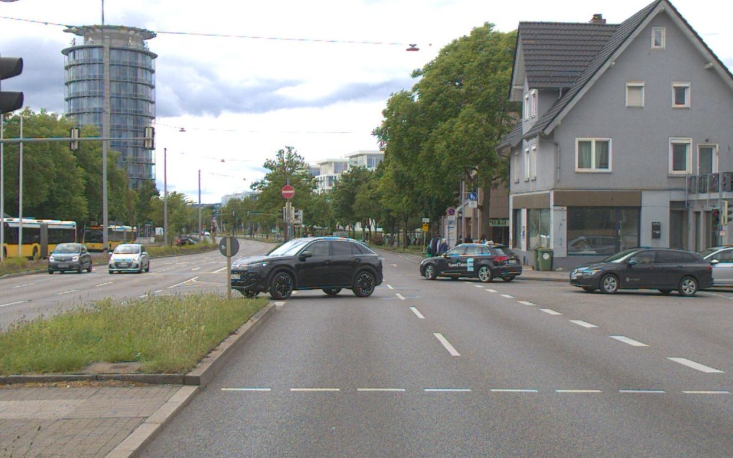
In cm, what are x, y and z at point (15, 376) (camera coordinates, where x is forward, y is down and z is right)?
(979, 144, -360)

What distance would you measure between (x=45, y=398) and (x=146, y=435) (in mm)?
2198

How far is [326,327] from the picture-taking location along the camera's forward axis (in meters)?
16.4

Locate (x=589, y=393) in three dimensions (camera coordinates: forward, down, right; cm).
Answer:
(977, 161, 229)

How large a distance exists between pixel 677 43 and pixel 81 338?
37.9 meters

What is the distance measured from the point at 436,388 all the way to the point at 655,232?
36.0 metres

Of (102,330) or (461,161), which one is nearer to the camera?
(102,330)

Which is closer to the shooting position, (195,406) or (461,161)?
(195,406)

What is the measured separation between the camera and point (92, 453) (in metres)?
6.62

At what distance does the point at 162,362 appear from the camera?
10.0 meters

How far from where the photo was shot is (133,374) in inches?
386

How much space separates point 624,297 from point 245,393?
20.3 m

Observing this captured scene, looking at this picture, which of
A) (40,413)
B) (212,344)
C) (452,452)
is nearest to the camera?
(452,452)

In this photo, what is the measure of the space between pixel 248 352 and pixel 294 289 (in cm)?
1177

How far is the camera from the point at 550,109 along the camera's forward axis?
1857 inches

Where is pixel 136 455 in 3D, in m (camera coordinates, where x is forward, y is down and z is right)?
(6.67, 1.51, -1.61)

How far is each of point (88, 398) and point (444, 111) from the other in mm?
53371

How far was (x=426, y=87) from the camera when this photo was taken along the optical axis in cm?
6192

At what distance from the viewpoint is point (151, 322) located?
44.4 ft

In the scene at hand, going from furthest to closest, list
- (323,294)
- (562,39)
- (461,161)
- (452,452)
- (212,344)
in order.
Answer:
(461,161) > (562,39) > (323,294) > (212,344) > (452,452)

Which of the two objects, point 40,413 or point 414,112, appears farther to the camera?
point 414,112

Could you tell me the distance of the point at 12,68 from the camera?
7.57 metres

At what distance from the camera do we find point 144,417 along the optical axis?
26.4 ft
